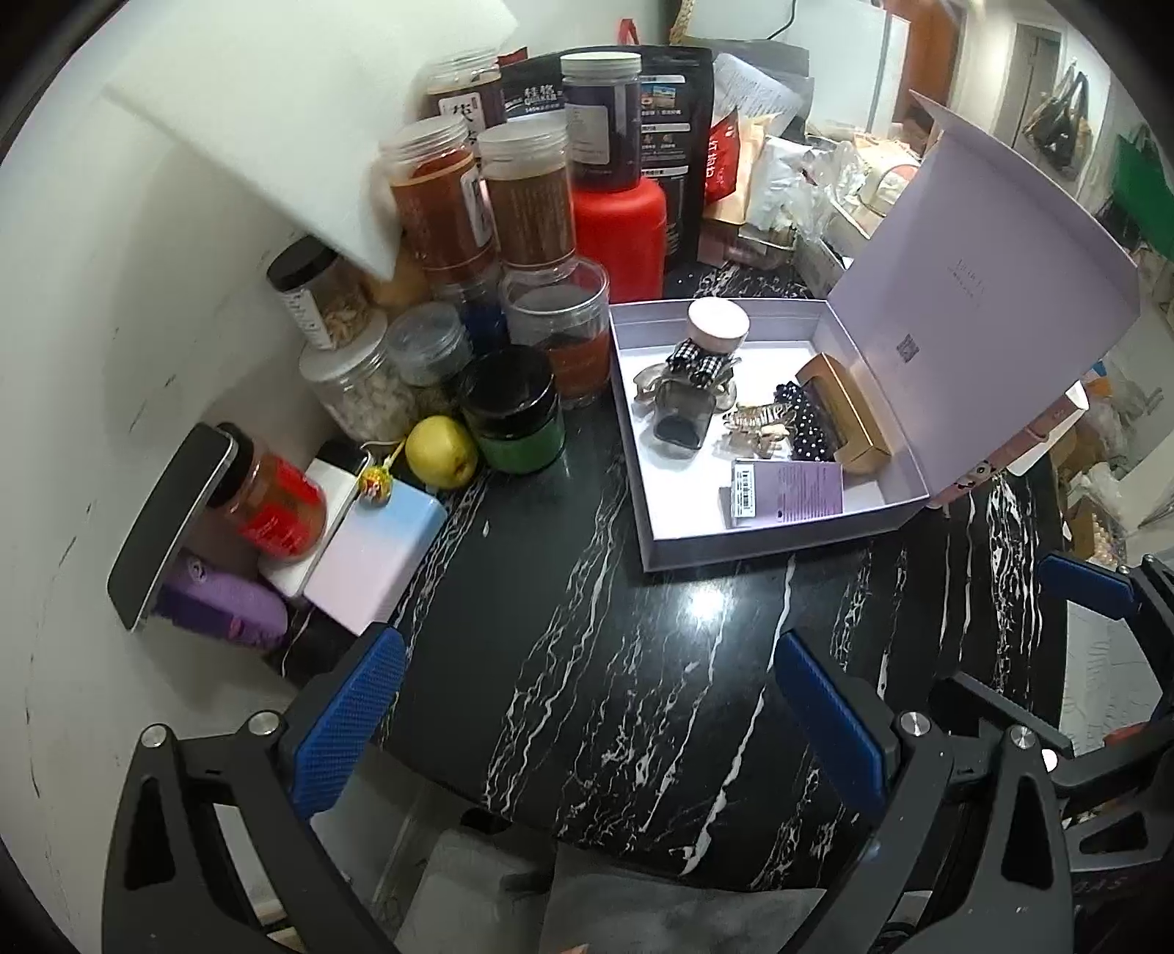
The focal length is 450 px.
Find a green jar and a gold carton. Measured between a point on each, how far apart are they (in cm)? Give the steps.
Green jar: at (514, 419), depth ~ 30.2 cm
Gold carton: at (850, 410), depth ~ 30.8 cm
Offset in the image plane ~ 25.8 cm
Depth offset = 30.8 - 30.2 = 0.6 cm
Total distance = sqrt(offset in the image plane**2 + depth offset**2) = sqrt(25.8**2 + 0.6**2) = 25.8 cm
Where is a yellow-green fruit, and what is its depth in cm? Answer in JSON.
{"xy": [441, 448], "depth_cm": 32.3}
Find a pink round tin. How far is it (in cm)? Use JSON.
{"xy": [717, 325], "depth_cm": 32.3}
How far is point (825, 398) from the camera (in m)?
0.33
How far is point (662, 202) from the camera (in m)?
0.31
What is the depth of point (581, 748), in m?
0.26
